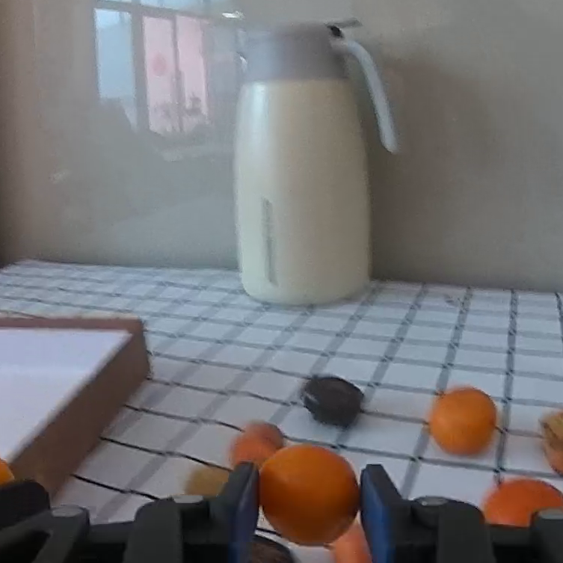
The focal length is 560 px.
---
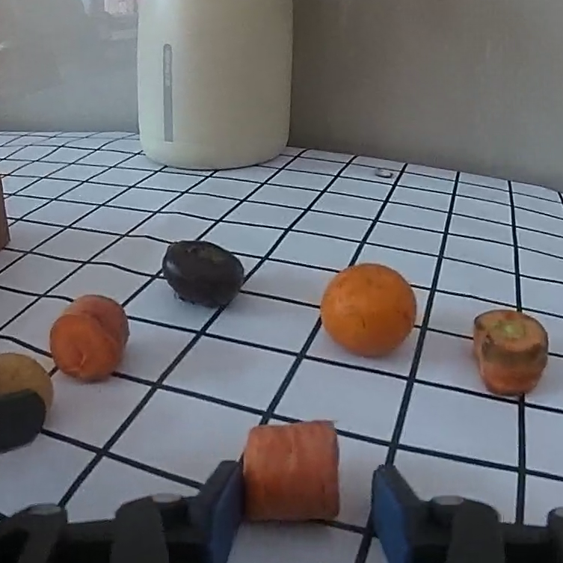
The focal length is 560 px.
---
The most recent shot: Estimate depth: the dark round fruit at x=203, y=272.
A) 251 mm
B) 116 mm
A
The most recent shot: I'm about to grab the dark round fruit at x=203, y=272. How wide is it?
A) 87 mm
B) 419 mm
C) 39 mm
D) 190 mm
C
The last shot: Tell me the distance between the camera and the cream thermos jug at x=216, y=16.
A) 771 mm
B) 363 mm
B
